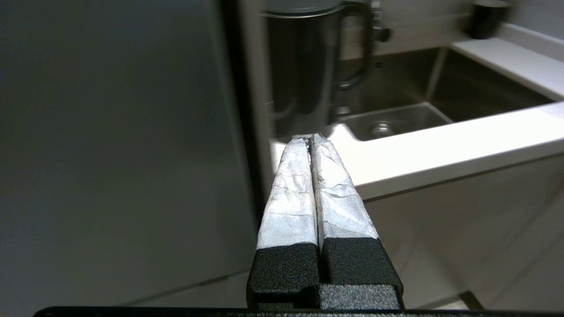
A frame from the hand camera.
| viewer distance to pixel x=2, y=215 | 21cm |
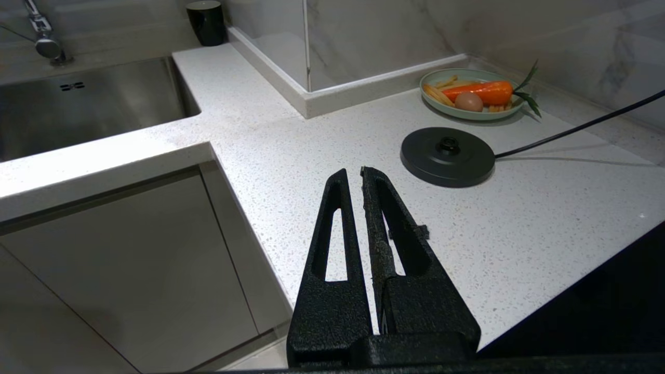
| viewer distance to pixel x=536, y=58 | 63cm |
